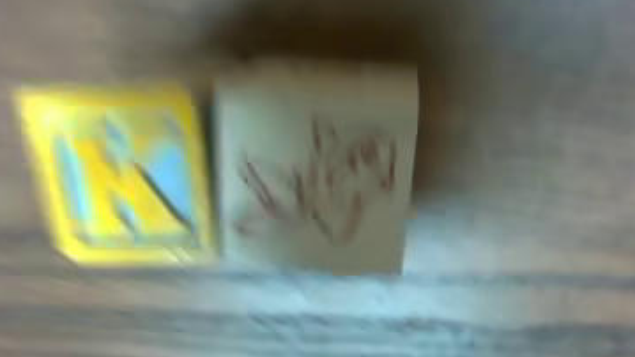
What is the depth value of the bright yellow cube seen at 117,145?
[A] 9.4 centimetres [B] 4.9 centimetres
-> A
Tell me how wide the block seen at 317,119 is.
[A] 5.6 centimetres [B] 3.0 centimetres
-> B
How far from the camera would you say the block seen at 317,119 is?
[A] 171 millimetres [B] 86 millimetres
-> B
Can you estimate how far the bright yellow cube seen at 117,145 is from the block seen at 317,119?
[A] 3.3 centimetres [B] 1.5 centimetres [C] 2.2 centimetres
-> A
